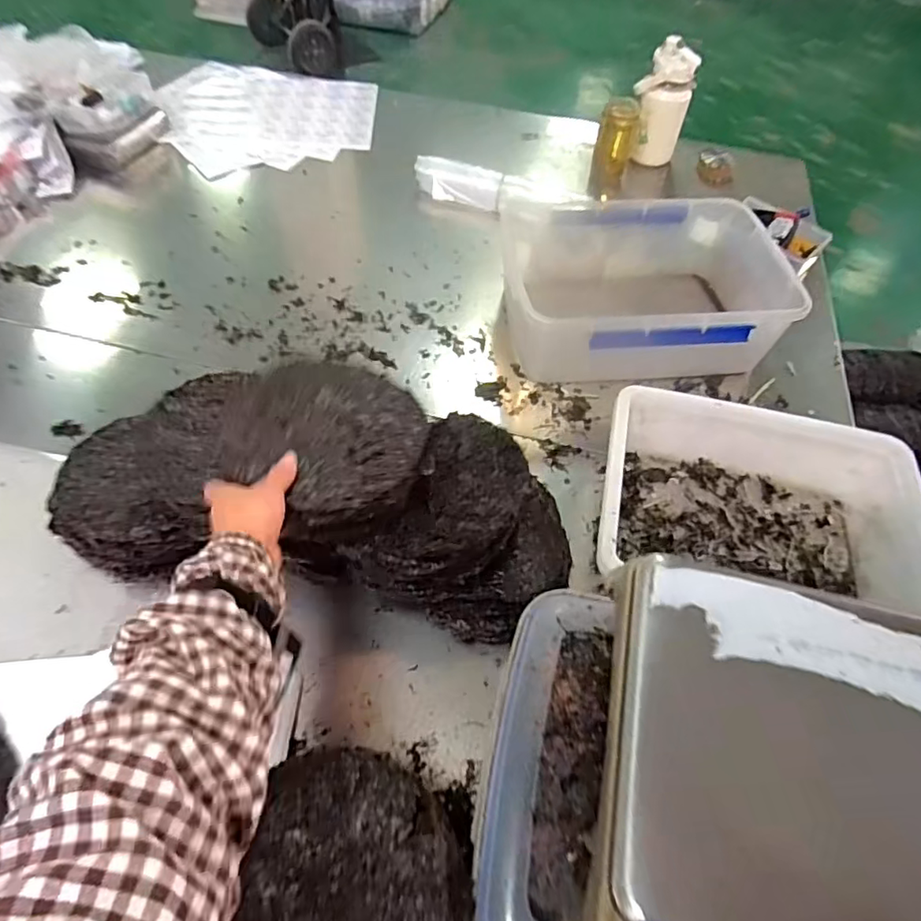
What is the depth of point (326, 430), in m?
0.561
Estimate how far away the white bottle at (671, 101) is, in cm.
123.9
